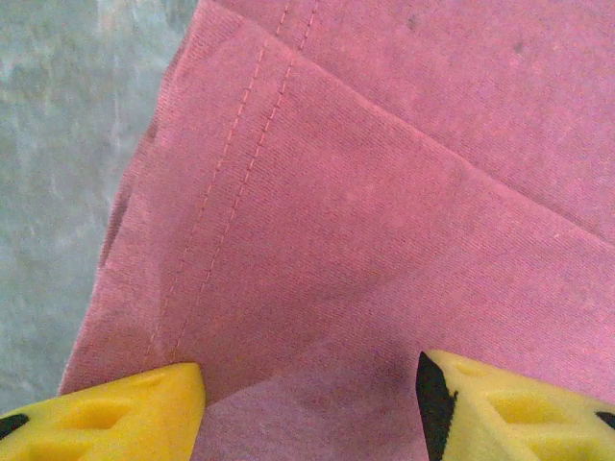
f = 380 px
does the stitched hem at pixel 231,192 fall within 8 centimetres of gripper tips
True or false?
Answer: true
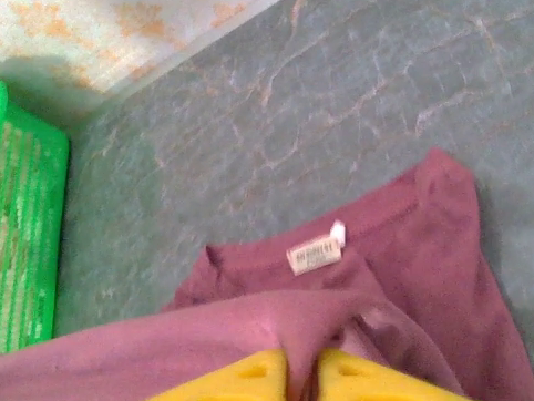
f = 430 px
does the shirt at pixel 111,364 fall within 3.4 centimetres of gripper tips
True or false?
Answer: false
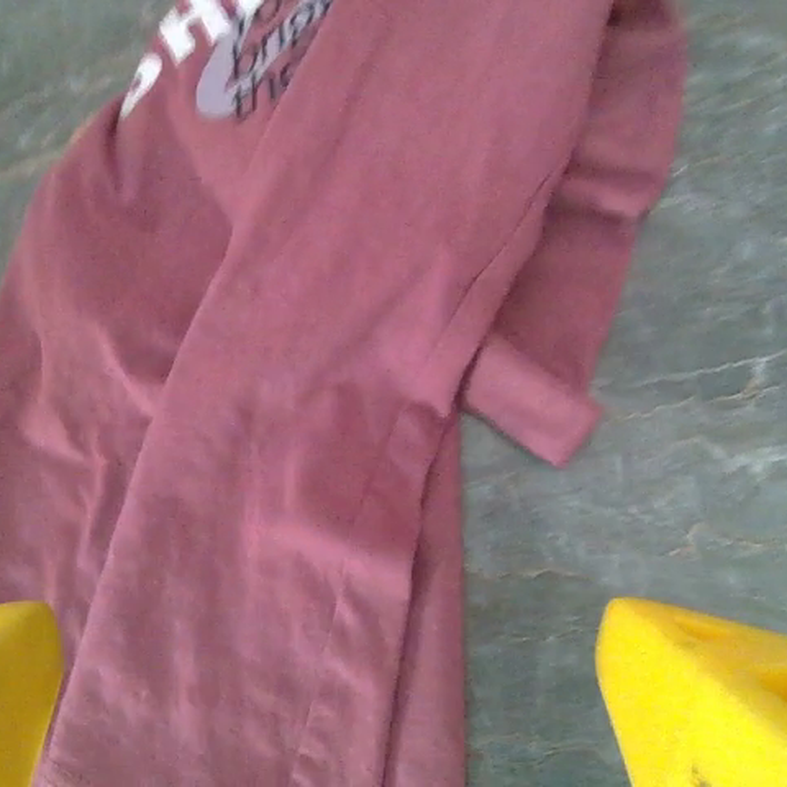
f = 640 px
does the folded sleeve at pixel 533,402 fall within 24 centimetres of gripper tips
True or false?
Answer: true
